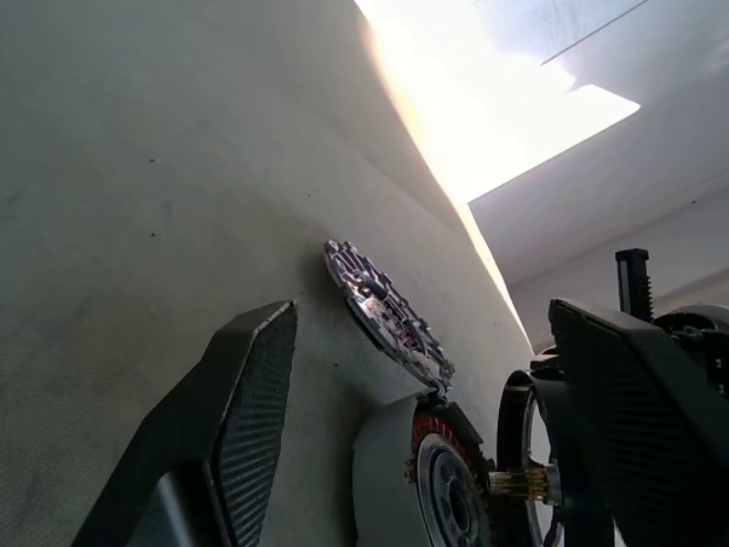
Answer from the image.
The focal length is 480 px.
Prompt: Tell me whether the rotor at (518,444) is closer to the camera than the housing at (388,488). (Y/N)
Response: N

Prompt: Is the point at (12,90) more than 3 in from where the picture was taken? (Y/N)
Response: Y

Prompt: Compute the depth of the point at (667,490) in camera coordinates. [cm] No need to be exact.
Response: 6 cm

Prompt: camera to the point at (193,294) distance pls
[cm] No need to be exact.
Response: 15 cm

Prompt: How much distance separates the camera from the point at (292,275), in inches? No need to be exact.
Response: 8 in

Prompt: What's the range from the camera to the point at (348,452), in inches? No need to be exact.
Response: 7 in

